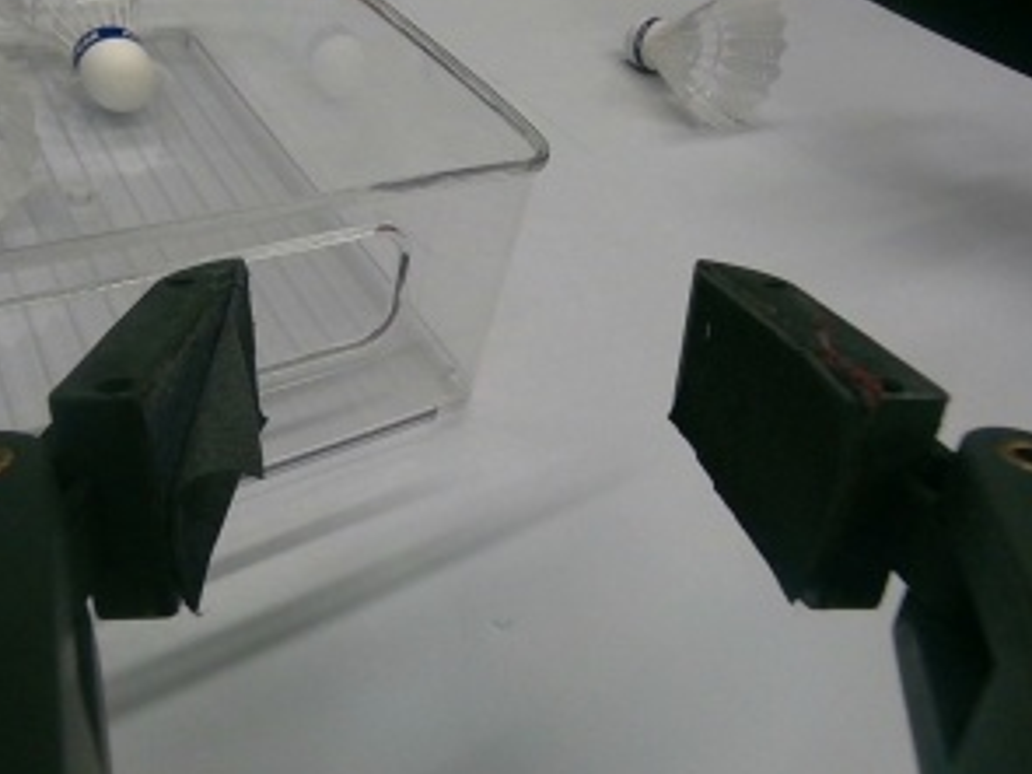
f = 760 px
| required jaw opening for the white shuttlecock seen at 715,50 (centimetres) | 8 |
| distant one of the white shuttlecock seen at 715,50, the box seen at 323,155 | white shuttlecock |
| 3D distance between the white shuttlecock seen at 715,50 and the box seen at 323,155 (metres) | 0.21 |
